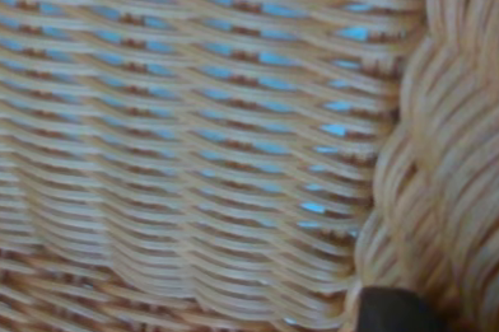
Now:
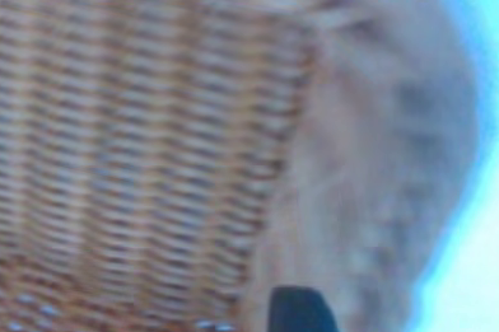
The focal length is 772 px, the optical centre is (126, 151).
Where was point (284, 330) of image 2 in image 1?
on the gripper
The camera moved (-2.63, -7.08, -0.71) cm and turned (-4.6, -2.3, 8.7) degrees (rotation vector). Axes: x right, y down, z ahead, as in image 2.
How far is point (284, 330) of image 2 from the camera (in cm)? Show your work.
Match in image 1: it moves with the camera, so can't triangulate
Depth ≈ 10.8 cm
